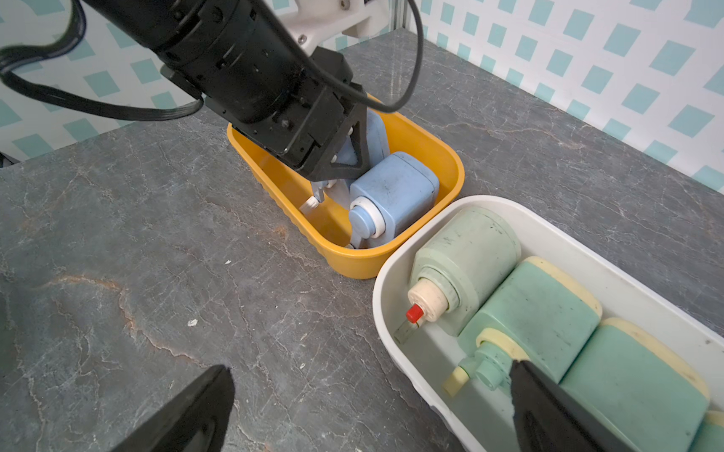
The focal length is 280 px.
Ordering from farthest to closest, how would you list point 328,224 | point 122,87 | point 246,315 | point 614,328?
point 122,87, point 328,224, point 246,315, point 614,328

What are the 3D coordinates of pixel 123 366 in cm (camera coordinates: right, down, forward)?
(-19.5, 10.7, 23.5)

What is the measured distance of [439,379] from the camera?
0.221m

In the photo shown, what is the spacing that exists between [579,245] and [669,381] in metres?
0.093

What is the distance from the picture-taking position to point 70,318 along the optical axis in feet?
0.851

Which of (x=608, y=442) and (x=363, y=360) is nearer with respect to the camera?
(x=608, y=442)

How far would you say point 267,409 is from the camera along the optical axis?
21.6 centimetres

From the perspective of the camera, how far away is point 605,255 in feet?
0.932

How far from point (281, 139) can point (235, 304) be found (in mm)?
165

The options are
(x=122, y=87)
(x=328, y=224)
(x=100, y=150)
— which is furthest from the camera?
(x=122, y=87)

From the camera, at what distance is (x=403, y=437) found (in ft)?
0.670

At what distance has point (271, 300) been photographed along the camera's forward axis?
0.265 metres

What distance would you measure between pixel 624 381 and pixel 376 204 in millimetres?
178

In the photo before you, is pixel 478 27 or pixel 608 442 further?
pixel 478 27

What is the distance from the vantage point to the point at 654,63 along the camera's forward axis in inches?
13.78

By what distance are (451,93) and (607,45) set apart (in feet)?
0.691

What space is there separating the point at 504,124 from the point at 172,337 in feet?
1.535

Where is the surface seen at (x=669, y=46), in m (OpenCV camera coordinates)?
(0.375, -0.205, 0.334)

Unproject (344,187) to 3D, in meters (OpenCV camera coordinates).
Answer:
(-0.015, -0.032, 0.252)

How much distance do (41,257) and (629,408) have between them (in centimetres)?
49.4

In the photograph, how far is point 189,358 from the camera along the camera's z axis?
23.7cm

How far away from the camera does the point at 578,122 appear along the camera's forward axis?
408 millimetres

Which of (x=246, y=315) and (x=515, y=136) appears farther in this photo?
(x=515, y=136)
